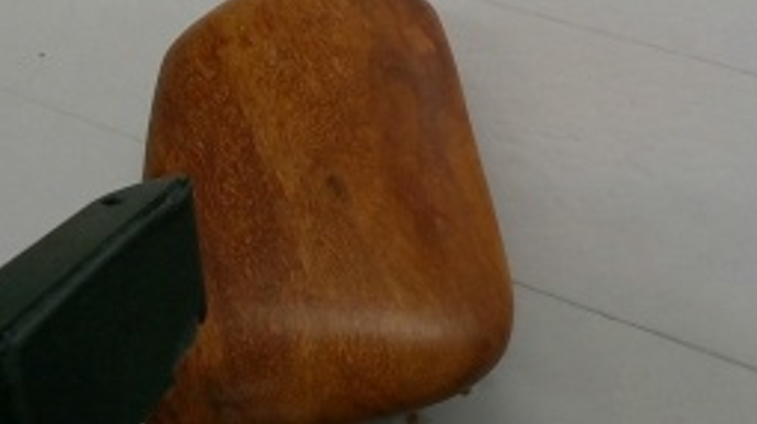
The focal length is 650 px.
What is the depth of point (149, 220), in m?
0.078
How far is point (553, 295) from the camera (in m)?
0.182
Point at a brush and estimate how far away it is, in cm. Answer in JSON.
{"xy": [322, 206], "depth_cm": 14.2}
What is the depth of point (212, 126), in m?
0.159
